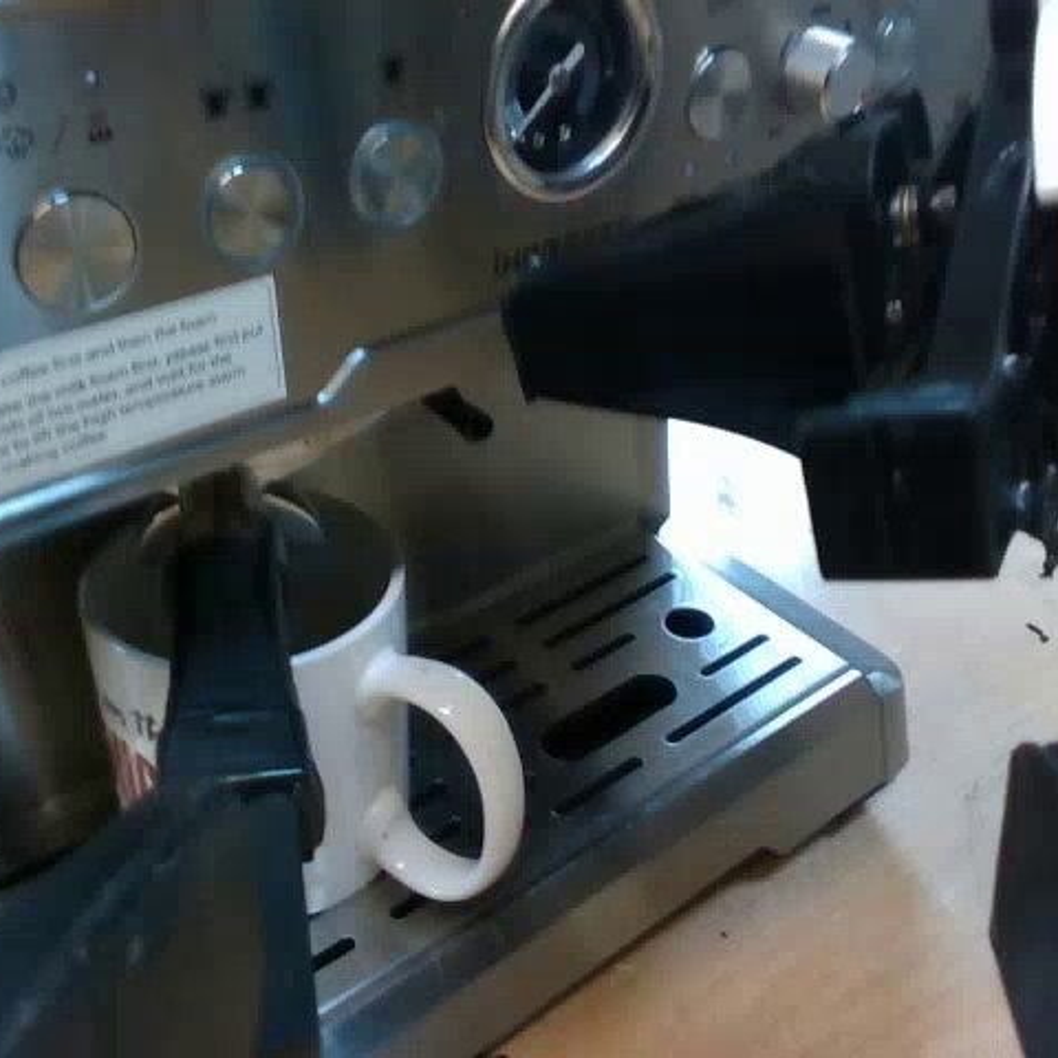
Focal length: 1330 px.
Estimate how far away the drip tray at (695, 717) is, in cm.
47.3
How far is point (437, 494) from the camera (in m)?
0.449
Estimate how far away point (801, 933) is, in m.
0.451
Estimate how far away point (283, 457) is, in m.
0.301
